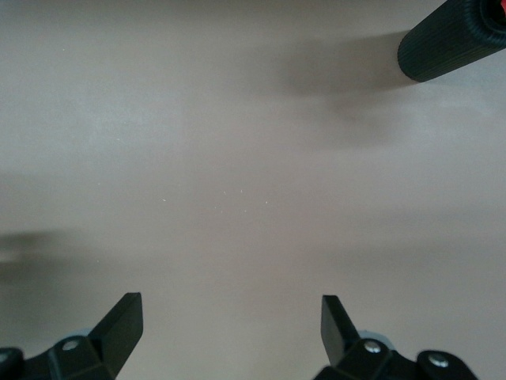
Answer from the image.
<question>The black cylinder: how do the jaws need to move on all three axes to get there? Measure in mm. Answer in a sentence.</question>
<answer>I'd say 279 millimetres right, 236 millimetres up and 248 millimetres forward.</answer>
